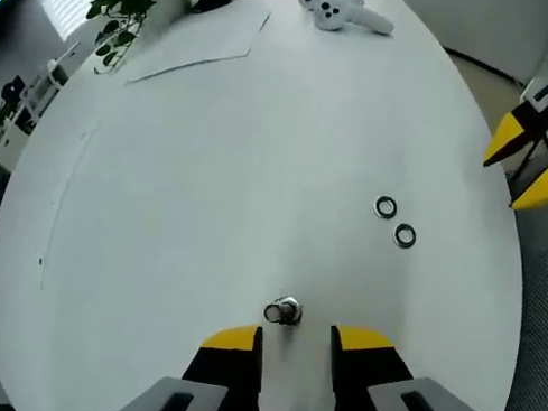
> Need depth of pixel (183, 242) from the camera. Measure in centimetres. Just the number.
19.3
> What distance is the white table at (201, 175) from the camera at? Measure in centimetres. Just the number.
21.9
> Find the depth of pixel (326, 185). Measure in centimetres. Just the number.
19.3
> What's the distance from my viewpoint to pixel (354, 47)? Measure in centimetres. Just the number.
28.0
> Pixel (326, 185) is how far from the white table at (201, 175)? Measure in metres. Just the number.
0.117
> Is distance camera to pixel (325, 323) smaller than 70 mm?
no
